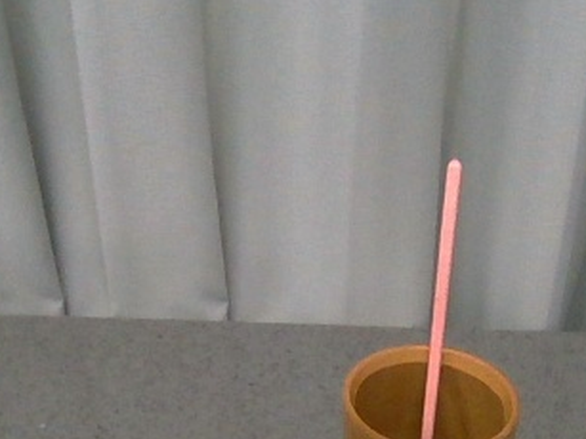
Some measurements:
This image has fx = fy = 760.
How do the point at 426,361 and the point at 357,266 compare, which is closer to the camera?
the point at 426,361
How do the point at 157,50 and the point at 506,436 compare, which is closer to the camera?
the point at 506,436
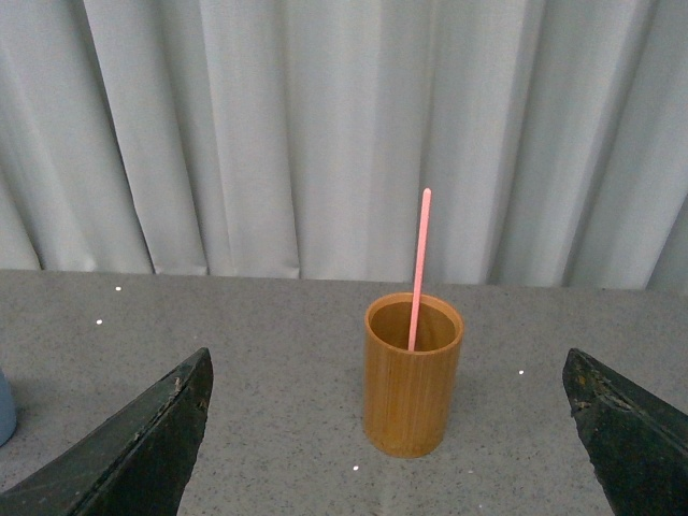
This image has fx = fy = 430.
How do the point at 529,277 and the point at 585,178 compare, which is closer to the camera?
the point at 585,178
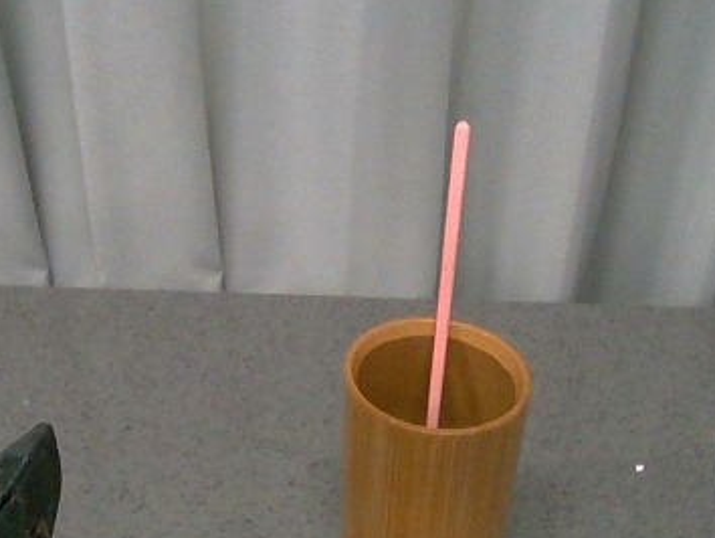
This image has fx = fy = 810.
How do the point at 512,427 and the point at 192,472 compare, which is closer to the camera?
the point at 512,427
